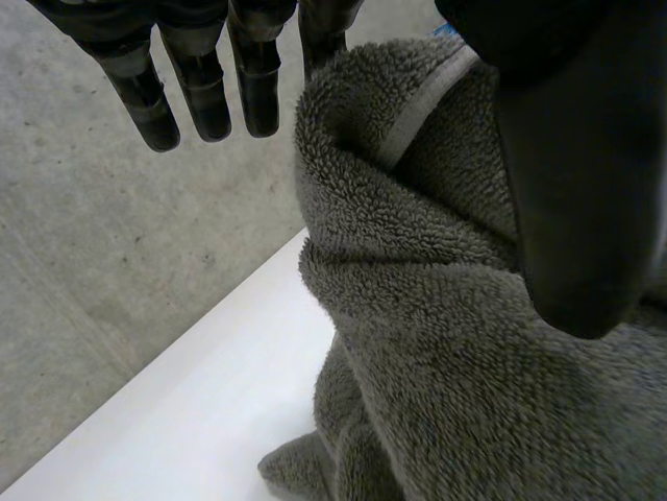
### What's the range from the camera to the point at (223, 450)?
35.8 cm.

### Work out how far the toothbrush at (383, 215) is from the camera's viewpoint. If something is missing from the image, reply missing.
missing

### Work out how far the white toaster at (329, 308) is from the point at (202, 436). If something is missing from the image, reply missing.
missing

